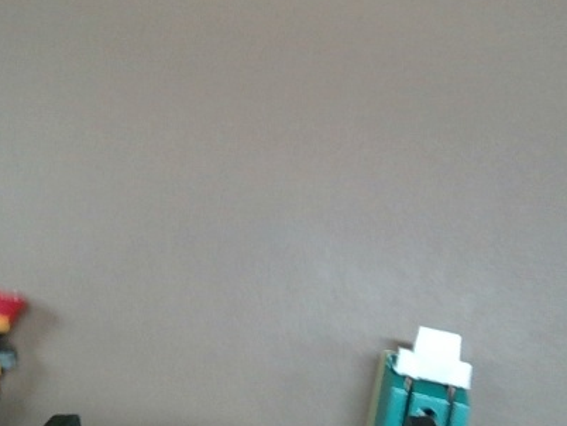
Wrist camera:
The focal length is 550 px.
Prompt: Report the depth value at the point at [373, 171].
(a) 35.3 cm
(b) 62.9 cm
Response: (a)

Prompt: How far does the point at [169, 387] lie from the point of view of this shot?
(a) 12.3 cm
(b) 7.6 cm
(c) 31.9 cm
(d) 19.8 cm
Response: (c)

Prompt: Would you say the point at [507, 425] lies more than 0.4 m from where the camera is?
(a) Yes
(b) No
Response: (b)

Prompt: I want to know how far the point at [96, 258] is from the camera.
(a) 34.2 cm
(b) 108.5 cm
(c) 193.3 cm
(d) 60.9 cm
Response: (a)

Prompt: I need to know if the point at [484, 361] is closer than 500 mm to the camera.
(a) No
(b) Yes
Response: (b)

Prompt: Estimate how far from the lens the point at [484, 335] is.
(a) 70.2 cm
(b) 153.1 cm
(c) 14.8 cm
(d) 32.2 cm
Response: (d)

